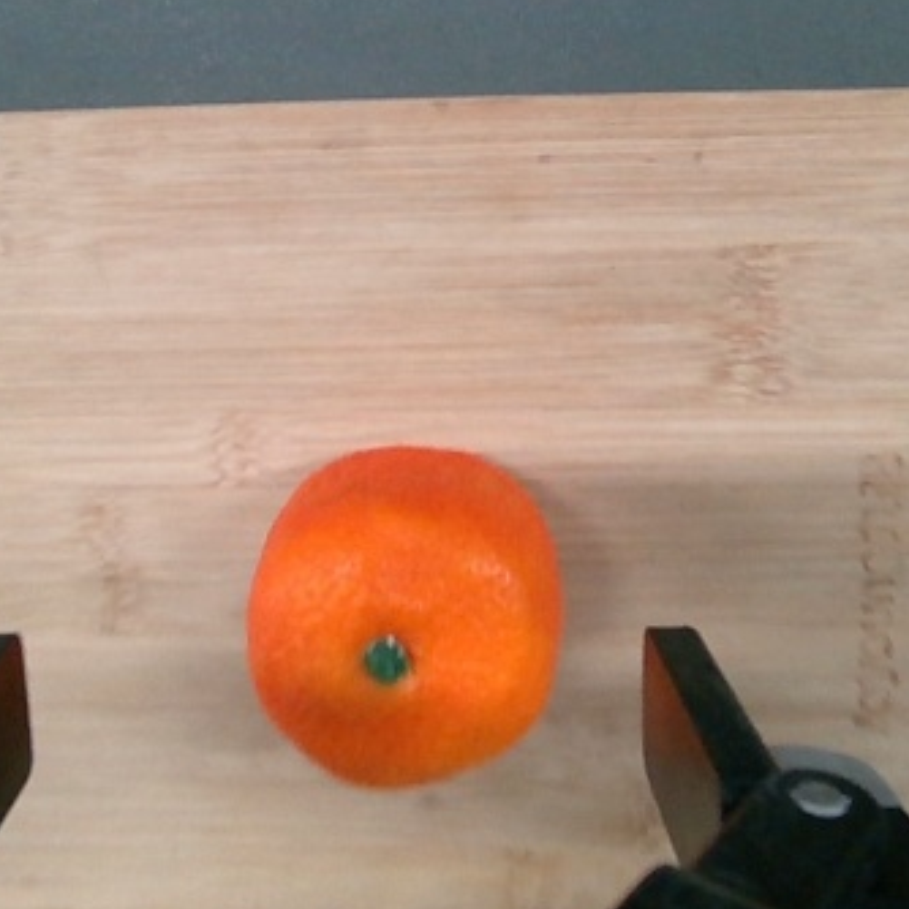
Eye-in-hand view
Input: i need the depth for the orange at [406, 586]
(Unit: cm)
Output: about 20 cm
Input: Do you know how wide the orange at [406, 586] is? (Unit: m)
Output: about 0.06 m
